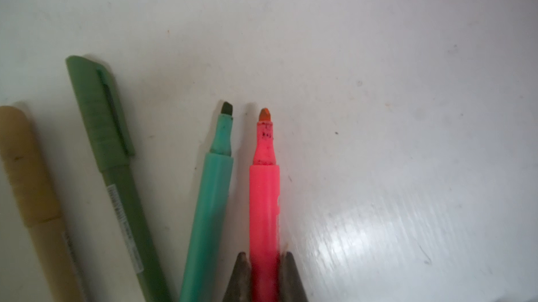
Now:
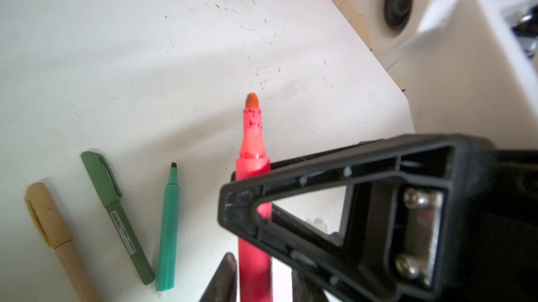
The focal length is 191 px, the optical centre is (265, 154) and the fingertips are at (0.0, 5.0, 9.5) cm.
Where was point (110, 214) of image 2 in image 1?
[107, 189]
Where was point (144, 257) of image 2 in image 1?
[160, 278]
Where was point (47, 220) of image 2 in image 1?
[13, 179]
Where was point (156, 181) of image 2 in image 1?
[194, 136]
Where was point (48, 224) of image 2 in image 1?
[15, 186]
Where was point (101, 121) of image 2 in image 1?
out of view
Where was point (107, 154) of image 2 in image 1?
[115, 68]
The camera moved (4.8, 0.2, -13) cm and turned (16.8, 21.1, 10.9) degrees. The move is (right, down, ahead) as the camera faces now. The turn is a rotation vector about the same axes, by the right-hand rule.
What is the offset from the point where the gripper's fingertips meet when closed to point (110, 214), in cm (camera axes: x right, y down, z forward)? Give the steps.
Match in image 1: (107, 189)
Lens distortion: small
With the camera's turn undone = (107, 189) rotated by (-16.8, -21.1, -10.9) degrees = (-108, 367)
Shift in x = -108 - 110 = -218 px
Pixels from centre = -108 - 265 = -373 px
Depth = (focal length * move right - pixels from centre * move ahead) / shift = (191 * 4.8 - (-373) * (-13)) / (-218) = (916.8 - 4849) / (-218) = -3932.2 / (-218) = 18.0 cm
Right of the camera ~ -14.6 cm
Down from the camera ~ 5.3 cm
From the fingertips = (right, down, depth) - fingertips = (-14.6, 5.3, 18.0) - (0.0, 5.0, 9.5) = (-14.6, 0.3, 8.5) cm
Would closing now pinch that exact spot? no
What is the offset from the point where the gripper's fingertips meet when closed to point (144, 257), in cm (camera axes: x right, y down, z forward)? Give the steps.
Match in image 1: (160, 278)
Lens distortion: small
With the camera's turn undone = (160, 278) rotated by (-16.8, -21.1, -10.9) degrees = (18, 518)
Shift in y = 518 - 257 = 261 px
Pixels from centre = 518 - 154 = 364 px
Depth = (focal length * move down - pixels from centre * move ahead) / shift = (191 * 0.2 - 364 * (-13)) / 261 = (38.2 - (-4732)) / 261 = 4770.2 / 261 = 18.3 cm
Right of the camera ~ -11.6 cm
Down from the camera ~ 9.3 cm
From the fingertips = (right, down, depth) - fingertips = (-11.6, 9.3, 18.3) - (0.0, 5.0, 9.5) = (-11.6, 4.3, 8.8) cm
Would closing now pinch that exact spot? no
